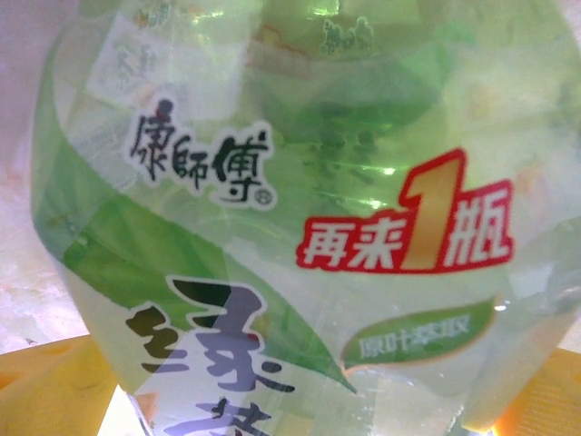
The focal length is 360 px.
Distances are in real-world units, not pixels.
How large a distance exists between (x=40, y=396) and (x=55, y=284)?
130mm

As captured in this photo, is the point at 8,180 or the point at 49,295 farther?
the point at 49,295

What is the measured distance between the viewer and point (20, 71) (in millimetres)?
112

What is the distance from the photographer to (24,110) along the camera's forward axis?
0.12m

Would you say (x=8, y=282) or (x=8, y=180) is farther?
(x=8, y=282)

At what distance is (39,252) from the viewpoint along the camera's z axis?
164 mm

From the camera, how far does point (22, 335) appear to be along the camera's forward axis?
0.21 metres

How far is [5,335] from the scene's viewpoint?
0.21m

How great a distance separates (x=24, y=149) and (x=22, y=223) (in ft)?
0.13

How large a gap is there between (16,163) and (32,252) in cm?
4.9

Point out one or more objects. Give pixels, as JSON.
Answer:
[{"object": "green-labelled bottle", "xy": [290, 228]}]

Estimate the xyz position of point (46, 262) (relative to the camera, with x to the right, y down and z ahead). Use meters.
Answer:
(-0.115, 0.021, 0.167)

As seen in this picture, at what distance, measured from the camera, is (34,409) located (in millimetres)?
66

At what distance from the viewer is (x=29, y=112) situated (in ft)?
0.40

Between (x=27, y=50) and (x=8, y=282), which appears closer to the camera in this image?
(x=27, y=50)

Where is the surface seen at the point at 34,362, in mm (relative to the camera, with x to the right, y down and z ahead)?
(-52, 30, 72)

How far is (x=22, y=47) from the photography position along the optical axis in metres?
0.11
